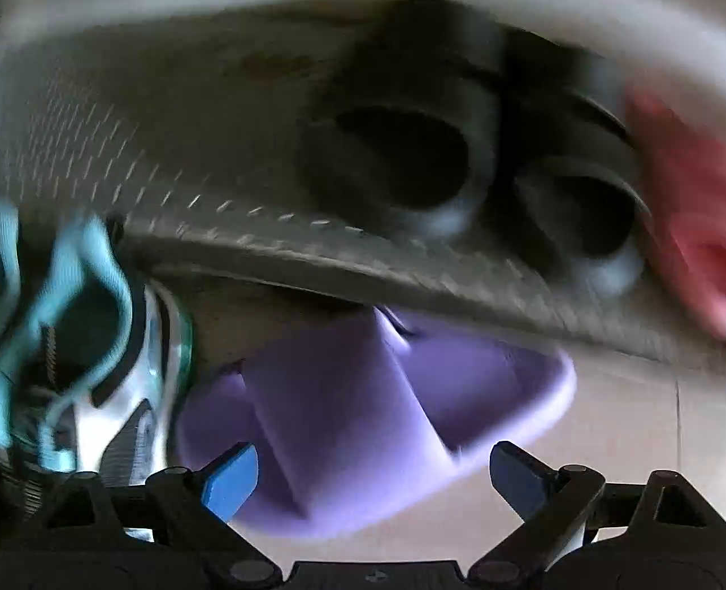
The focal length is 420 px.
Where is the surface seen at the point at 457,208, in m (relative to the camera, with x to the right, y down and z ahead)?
(0.050, -0.047, 0.220)

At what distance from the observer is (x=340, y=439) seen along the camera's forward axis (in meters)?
0.176

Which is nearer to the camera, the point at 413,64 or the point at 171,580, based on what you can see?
the point at 171,580

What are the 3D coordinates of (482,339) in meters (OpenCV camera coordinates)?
(0.073, 0.027, 0.252)

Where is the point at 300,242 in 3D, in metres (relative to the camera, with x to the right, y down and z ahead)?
(-0.035, -0.030, 0.238)

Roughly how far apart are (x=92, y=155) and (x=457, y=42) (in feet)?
0.866

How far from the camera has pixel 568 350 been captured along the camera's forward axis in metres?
0.254

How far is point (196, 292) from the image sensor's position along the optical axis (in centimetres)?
25.9

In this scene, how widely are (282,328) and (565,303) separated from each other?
0.577ft

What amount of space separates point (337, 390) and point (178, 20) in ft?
1.411

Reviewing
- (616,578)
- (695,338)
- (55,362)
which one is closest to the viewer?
(616,578)

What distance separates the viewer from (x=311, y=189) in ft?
0.826

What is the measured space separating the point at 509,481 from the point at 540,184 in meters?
0.183

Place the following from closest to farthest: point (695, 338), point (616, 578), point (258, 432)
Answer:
point (616, 578), point (258, 432), point (695, 338)

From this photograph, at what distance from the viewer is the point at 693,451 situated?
264mm

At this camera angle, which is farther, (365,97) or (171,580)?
(365,97)

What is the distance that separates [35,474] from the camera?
0.443 ft

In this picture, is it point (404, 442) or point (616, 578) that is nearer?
point (616, 578)

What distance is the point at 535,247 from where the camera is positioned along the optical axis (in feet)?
0.761

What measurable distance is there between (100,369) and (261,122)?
0.202 metres

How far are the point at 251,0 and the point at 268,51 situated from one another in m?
0.103

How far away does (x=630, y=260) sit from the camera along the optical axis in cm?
23.0

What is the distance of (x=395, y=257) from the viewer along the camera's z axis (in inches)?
9.44
